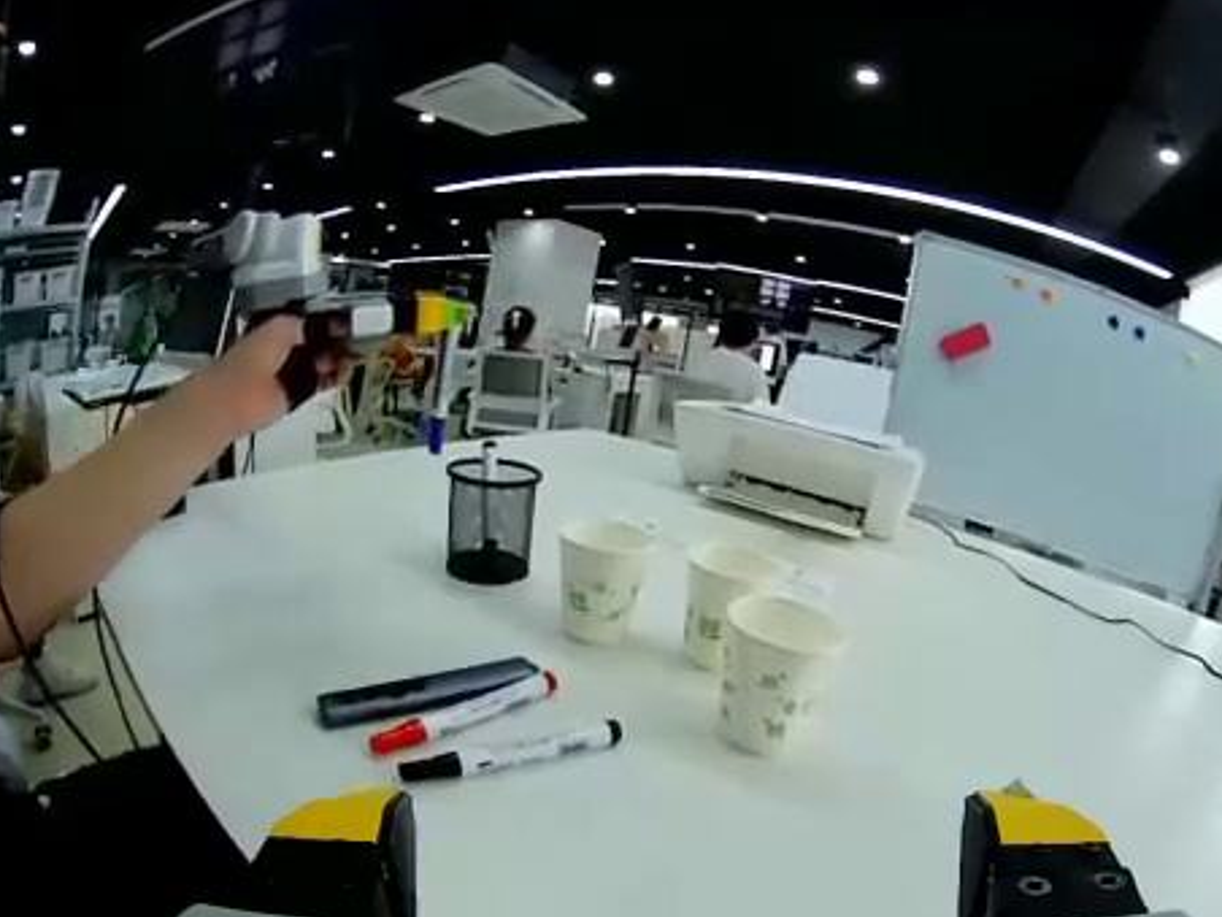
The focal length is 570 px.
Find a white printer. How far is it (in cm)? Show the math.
Location: (825, 477)
Edges: (678, 441), (912, 496)
Apparent size = sqrt((912 - 678)**2 + (496 - 441)**2) = 240 px
True size ~ 41.1 cm
Distance = focal length * true size / apparent size = 570 * 41.1 / 240 = 97.6 cm
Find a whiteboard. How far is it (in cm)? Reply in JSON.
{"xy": [1082, 436], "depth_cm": 99.7}
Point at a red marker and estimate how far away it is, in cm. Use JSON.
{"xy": [409, 734], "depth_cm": 27.7}
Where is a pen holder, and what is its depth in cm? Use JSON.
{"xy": [496, 496], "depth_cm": 46.9}
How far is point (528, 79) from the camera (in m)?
2.266
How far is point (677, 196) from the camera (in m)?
4.602
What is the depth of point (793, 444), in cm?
90.7
